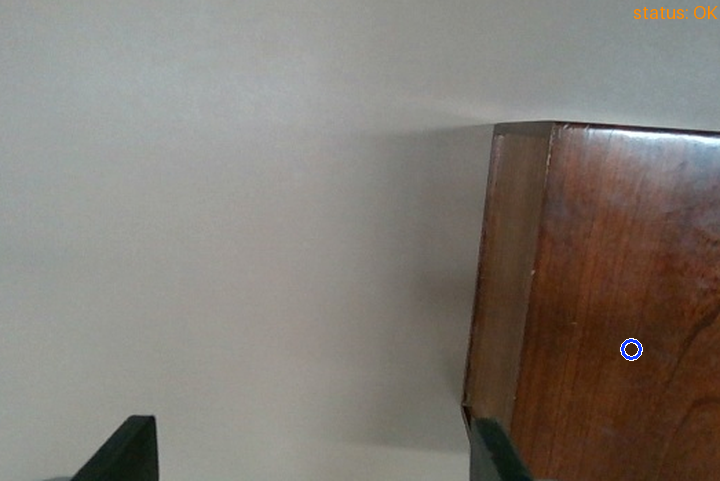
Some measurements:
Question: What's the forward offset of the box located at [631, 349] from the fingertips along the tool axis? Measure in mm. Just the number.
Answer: 251

